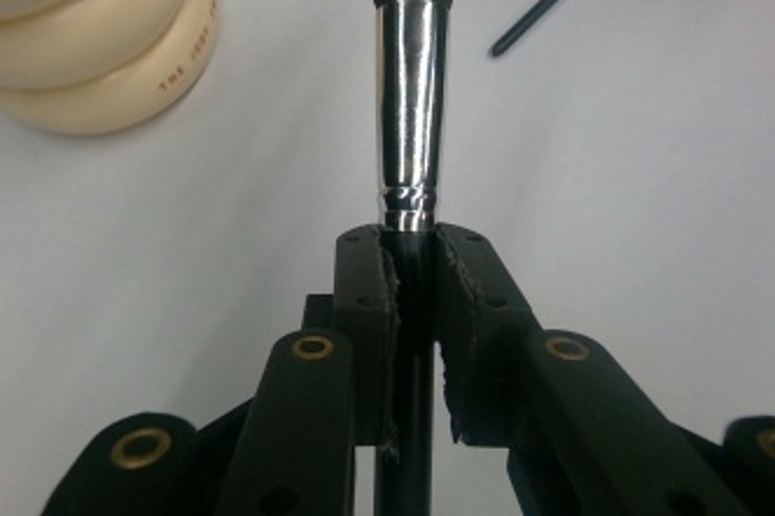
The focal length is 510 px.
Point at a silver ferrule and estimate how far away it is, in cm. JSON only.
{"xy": [409, 19], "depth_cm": 8.5}
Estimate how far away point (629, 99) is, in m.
0.216
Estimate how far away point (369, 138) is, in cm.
21.1
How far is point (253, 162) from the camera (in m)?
0.209
